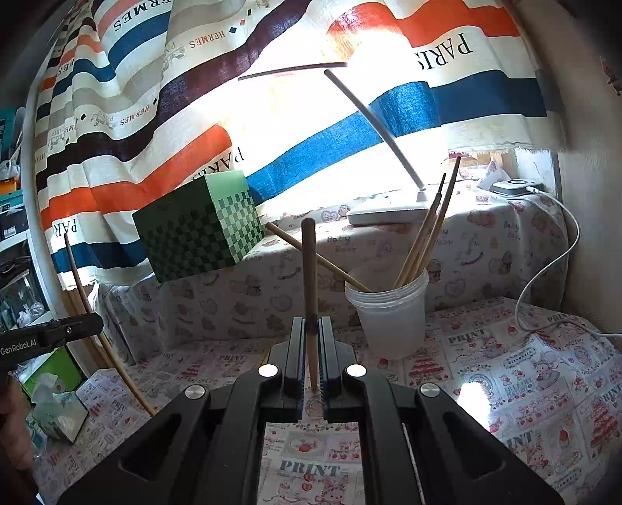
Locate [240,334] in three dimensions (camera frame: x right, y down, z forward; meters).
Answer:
(-0.126, 0.128, 0.396)

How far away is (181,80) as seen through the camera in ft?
0.913

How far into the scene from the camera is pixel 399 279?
227 mm

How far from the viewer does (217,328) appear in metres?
0.399

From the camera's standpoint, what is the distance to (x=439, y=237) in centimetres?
28.1

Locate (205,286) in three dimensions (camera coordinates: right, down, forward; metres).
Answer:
(-0.174, 0.040, 0.367)

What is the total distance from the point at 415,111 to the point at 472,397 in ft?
1.054

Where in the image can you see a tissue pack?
[58, 416]

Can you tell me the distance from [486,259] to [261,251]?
33.2 cm

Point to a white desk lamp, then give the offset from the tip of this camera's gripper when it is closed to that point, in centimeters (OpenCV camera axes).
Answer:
(388,209), offset (9.9, -10.4, 16.4)

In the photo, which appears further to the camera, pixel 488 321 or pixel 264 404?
pixel 488 321

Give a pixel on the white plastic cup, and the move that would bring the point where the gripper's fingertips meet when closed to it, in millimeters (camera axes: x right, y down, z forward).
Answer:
(388,315), offset (79, 18, 104)

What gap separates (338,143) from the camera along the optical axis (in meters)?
0.369

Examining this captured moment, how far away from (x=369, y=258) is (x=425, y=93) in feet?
0.769

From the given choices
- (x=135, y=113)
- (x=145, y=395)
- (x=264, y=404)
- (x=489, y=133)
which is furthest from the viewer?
(x=135, y=113)

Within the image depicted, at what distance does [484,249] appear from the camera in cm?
27.4

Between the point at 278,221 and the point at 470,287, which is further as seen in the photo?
the point at 278,221

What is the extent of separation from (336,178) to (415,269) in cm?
23.5

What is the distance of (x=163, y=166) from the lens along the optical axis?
1.159 ft

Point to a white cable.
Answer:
[543,270]

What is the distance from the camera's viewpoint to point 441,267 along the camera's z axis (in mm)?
298
